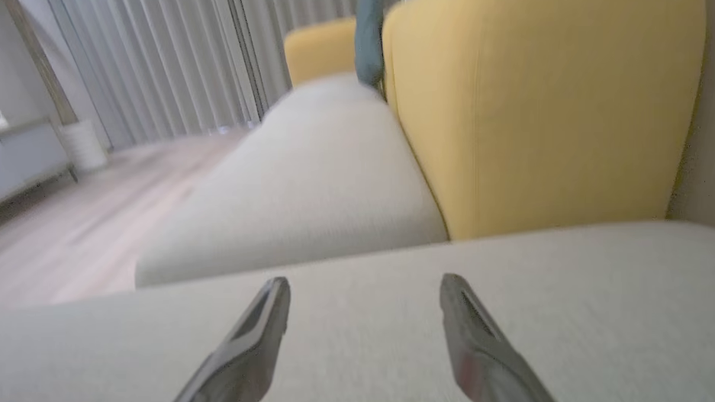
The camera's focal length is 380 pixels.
[request] Please tell me the depth of pixel (x=570, y=4) as seen from the camera. Measure in m. Tell me briefly.
[reply] Somewhere near 0.44 m.
[request] How far away from the viewer does pixel (x=49, y=85) sit? Measure in m. Tell me briefly.
[reply] Roughly 2.93 m.
[request] between pixel (x=120, y=160) and pixel (x=685, y=146) which is further from camera
Tell me briefly.
[reply] Pixel (x=120, y=160) is deeper.
